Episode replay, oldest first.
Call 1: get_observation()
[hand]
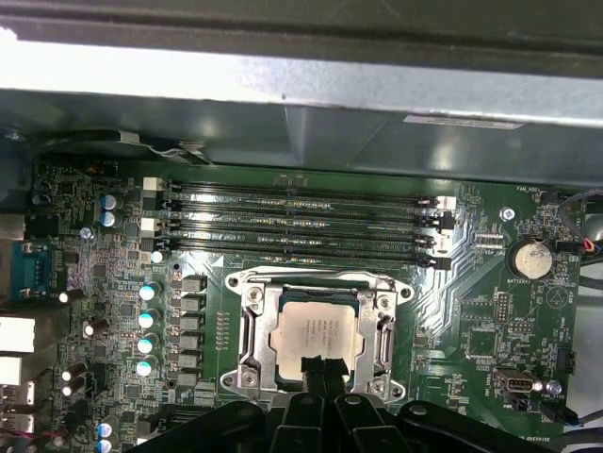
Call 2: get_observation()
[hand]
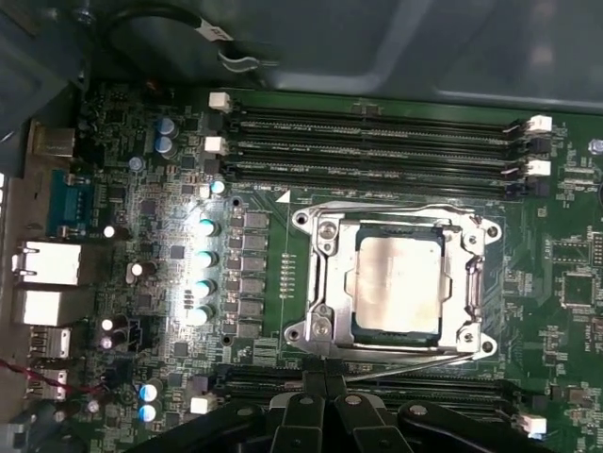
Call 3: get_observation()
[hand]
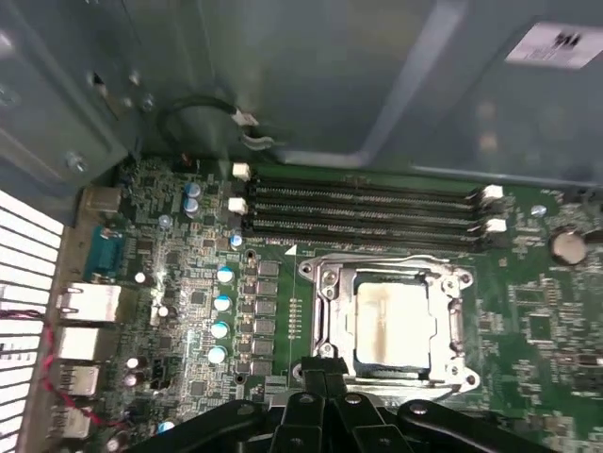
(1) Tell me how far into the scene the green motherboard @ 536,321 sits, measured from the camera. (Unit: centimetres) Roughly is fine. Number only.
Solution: 22
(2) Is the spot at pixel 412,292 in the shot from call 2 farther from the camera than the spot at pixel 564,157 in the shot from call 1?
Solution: yep
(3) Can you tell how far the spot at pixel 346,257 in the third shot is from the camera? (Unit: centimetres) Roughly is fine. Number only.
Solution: 22
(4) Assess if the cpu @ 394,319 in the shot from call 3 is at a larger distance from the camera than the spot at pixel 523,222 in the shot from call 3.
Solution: nope
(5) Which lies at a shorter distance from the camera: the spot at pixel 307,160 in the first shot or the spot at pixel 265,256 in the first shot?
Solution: spot at pixel 307,160 in the first shot
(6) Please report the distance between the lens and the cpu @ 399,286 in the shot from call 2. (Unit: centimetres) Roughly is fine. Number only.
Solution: 18
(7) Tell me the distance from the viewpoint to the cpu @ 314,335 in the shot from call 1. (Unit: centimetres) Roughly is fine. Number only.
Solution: 20
